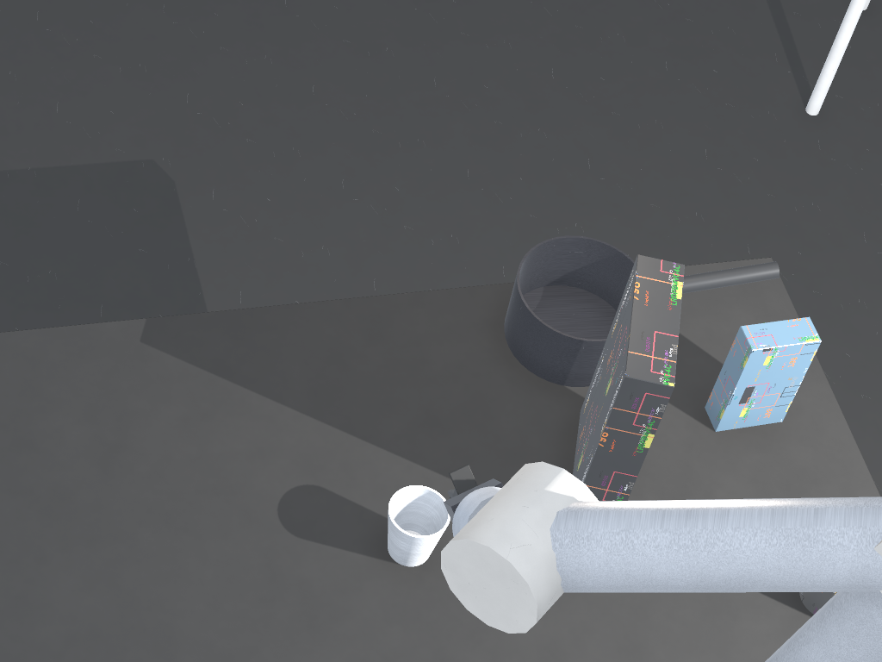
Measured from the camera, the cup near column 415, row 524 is 2.51 metres away.
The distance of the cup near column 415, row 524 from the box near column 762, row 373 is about 0.46 metres.
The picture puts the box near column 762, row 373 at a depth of 2.62 metres.
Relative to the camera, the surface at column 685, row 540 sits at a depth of 1.75 metres.
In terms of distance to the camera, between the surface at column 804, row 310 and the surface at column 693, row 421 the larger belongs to the surface at column 804, row 310.
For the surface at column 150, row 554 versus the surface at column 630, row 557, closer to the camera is the surface at column 630, row 557.
